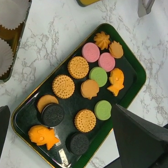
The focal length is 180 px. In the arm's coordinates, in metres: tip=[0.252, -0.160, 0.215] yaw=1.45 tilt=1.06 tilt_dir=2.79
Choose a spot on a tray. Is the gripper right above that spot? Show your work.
Tray: at (24, 119)
Going straight down, the gripper lands at: (20, 109)
Error right in the picture ≈ 0.008 m
Error up in the picture ≈ -0.020 m
Picture right, in the arm's axes = (cos(yaw), sin(yaw)) = (cos(1.45), sin(1.45)) = (0.121, 0.993)
Picture up, in the arm's axes = (-sin(yaw), cos(yaw)) = (-0.993, 0.121)
Move = error right · picture right + error up · picture up = 0.008 · (0.121, 0.993) + (-0.020) · (-0.993, 0.121) = (0.021, 0.006) m
Goal = tip + move = (0.252, -0.160) + (0.021, 0.006) = (0.273, -0.154) m
Length of the move = √(0.021² + 0.006²) = 0.022 m
Lined up (within 0.02 m)? 0.022 ≥ 0.02, so no
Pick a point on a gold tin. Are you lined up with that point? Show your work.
Gold tin: at (6, 34)
Going straight down, the gripper lands at: (20, 109)
Error right in the picture ≈ -0.033 m
Error up in the picture ≈ 0.128 m
Picture right, in the arm's axes = (cos(yaw), sin(yaw)) = (cos(1.45), sin(1.45)) = (0.121, 0.993)
Picture up, in the arm's axes = (-sin(yaw), cos(yaw)) = (-0.993, 0.121)
Move = error right · picture right + error up · picture up = -0.033 · (0.121, 0.993) + 0.128 · (-0.993, 0.121) = (-0.131, -0.017) m
Goal = tip + move = (0.252, -0.160) + (-0.131, -0.017) = (0.121, -0.177) m
Length of the move = √((-0.131)² + (-0.017)²) = 0.132 m
Lined up (within 0.02 m)? 0.132 ≥ 0.02, so no
